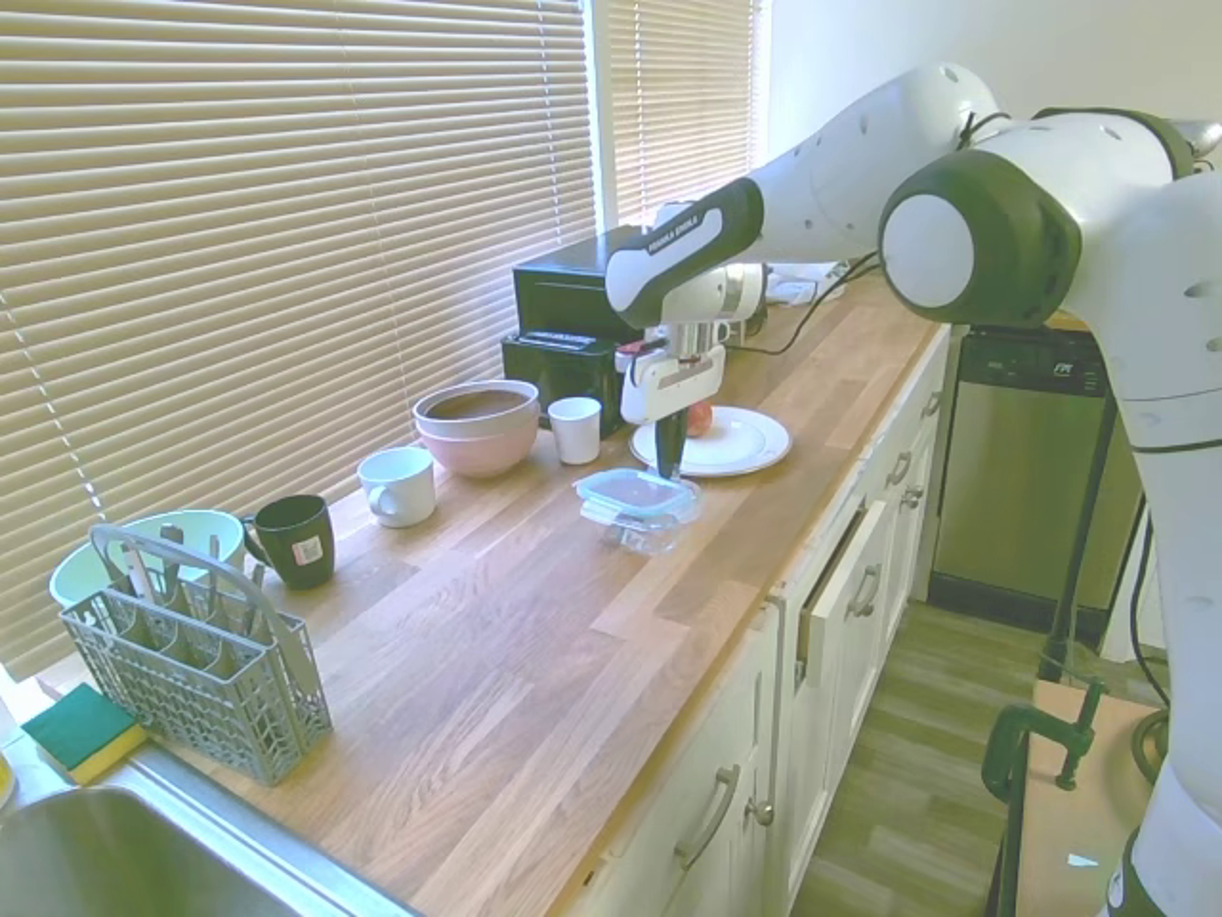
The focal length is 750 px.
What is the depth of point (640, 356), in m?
0.89
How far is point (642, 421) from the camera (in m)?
0.90
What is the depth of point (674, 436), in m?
0.99
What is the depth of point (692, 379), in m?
0.97
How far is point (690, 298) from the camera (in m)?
0.79
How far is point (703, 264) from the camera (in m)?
0.68
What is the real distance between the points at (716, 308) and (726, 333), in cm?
17.8
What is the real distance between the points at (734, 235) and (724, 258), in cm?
3.0
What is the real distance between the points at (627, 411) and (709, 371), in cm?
15.8
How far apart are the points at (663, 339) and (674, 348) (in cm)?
1.8
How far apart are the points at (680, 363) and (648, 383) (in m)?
0.07
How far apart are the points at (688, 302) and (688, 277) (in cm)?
8.0
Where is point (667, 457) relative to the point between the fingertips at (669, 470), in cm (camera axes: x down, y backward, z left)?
-1.8, 1.9, 0.4
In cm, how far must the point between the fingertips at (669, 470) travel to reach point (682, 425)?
6.8
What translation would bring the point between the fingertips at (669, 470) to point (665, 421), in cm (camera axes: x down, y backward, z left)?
-6.5, 4.7, 0.9
